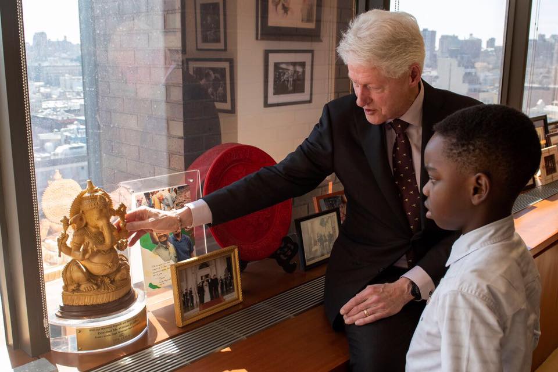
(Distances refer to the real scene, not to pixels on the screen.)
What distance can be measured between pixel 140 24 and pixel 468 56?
2511mm

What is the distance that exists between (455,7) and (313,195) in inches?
67.5

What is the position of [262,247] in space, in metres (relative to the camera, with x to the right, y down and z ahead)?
(-0.06, 0.24, 2.14)

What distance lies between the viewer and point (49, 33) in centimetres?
157

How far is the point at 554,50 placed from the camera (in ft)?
14.2

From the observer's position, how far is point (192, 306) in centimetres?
176

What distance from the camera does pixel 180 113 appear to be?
1.95 metres

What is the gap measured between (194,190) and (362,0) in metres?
1.22

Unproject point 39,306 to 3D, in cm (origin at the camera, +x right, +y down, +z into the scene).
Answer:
(-66, 33, 152)

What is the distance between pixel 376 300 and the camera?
171 cm

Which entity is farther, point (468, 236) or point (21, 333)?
point (21, 333)

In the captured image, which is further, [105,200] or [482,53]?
[482,53]

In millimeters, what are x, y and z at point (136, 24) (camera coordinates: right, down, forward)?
(-465, -530, 1801)

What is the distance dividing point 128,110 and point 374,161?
0.83 metres

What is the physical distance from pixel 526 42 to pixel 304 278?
2.67 m

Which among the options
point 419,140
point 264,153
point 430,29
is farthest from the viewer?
point 430,29

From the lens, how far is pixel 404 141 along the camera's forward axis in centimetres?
180

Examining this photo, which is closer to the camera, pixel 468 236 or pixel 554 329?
pixel 468 236

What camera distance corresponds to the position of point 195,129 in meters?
2.00

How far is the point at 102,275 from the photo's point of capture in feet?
5.09

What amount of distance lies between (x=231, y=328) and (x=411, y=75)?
38.4 inches

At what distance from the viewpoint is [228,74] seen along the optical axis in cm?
207

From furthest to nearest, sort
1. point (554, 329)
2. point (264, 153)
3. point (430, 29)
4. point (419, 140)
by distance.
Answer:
point (430, 29) → point (554, 329) → point (264, 153) → point (419, 140)
